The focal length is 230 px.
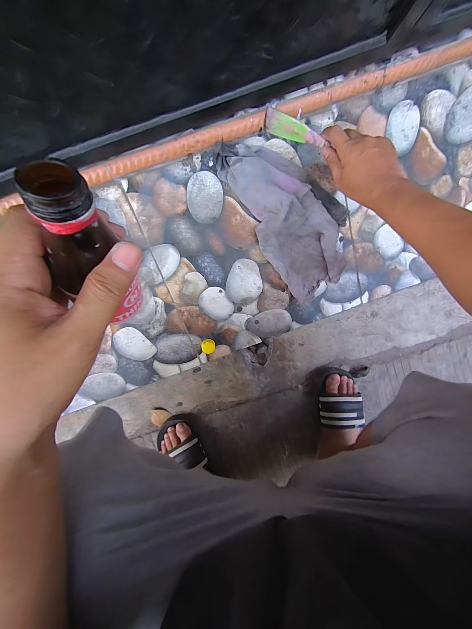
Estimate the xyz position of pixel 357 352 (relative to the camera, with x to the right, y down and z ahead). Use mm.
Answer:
(303, 93, 572)

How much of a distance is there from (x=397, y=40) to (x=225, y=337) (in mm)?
591

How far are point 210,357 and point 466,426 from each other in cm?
41.6

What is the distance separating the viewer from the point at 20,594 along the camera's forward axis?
0.499 feet

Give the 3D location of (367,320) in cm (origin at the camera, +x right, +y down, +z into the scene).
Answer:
(31.7, 1.4, 55.4)

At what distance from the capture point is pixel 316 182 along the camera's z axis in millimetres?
446

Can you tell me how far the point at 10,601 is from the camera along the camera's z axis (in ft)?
0.487

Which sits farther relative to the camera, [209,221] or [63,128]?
[209,221]

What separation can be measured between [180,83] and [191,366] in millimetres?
478

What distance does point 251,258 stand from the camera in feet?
1.549

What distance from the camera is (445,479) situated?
8.17 inches

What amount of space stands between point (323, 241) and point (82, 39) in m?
0.425

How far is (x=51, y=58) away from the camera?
0.745 feet

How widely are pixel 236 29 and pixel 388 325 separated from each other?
0.592 m

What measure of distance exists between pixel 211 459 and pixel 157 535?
37.3 centimetres

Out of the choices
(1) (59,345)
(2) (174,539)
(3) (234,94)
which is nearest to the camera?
(1) (59,345)

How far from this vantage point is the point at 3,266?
0.119 metres

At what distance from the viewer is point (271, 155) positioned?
41.3 centimetres

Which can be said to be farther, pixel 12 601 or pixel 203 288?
pixel 203 288

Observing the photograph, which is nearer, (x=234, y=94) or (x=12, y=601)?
(x=12, y=601)

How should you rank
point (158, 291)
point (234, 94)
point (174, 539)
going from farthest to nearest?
point (158, 291), point (234, 94), point (174, 539)

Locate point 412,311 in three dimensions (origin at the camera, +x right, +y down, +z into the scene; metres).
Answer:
(0.434, -0.008, 0.566)

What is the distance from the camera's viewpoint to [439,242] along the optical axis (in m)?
0.275
